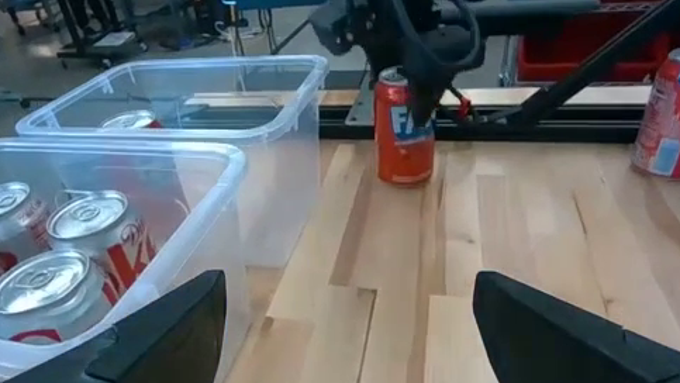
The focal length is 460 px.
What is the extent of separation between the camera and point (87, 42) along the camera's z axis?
4436 millimetres

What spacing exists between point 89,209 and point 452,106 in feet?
1.63

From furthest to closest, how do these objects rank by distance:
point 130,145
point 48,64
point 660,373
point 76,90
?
1. point 48,64
2. point 76,90
3. point 130,145
4. point 660,373

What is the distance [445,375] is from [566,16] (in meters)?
0.84

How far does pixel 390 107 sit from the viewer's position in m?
0.47

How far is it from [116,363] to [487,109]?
63.2cm

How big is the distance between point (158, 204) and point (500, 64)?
301.7 cm

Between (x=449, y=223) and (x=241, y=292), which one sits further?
(x=449, y=223)

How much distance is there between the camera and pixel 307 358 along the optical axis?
1.106ft

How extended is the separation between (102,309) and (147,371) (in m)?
0.22

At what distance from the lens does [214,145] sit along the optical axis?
31.2cm

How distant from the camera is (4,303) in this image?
0.758ft

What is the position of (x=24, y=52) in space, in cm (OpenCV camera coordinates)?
(-349.7, -154.1, 485.8)

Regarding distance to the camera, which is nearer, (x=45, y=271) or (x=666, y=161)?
(x=45, y=271)

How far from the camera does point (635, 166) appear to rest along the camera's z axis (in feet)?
1.72

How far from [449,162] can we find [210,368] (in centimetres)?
50.4

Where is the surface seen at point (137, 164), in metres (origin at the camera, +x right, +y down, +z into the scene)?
(-0.151, -0.020, 0.330)

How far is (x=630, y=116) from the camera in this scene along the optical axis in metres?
0.60

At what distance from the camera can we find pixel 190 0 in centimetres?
469.1

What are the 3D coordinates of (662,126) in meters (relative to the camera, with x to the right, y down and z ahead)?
(0.317, -0.064, 0.470)

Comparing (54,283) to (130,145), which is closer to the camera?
(54,283)

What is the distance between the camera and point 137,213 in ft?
1.02

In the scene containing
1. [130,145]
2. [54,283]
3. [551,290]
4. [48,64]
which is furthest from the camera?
[48,64]
